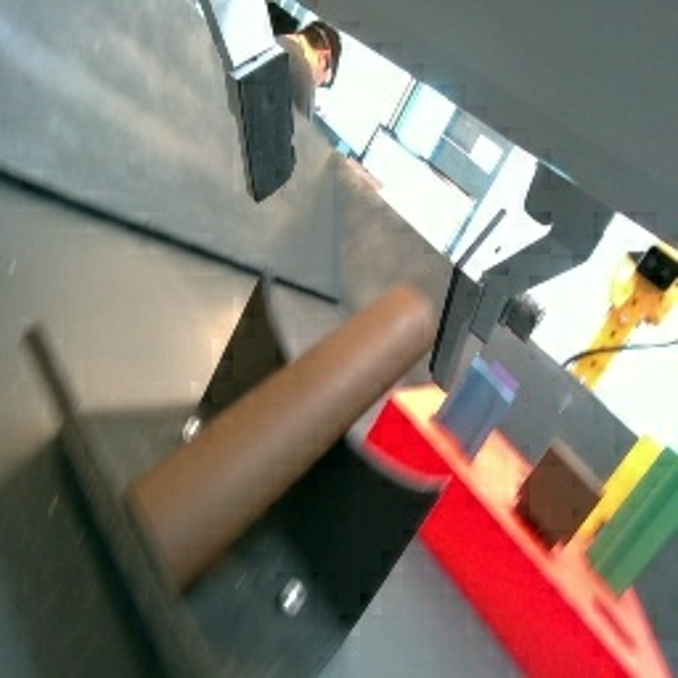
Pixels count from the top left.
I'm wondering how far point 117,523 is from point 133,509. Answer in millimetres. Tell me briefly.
distance from point 133,509 to point 117,523 is roughly 23 millimetres
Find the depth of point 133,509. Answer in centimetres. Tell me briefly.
From the viewpoint of this photo, point 133,509 is 13.4 centimetres away.
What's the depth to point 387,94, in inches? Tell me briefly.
From the viewpoint of this photo, point 387,94 is 131.4 inches away.
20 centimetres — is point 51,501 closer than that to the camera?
yes
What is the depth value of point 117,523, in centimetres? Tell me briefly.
The estimated depth of point 117,523 from the camera is 11.2 centimetres.
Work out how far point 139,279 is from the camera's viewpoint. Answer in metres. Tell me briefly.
Point 139,279 appears at a camera distance of 0.295 metres.
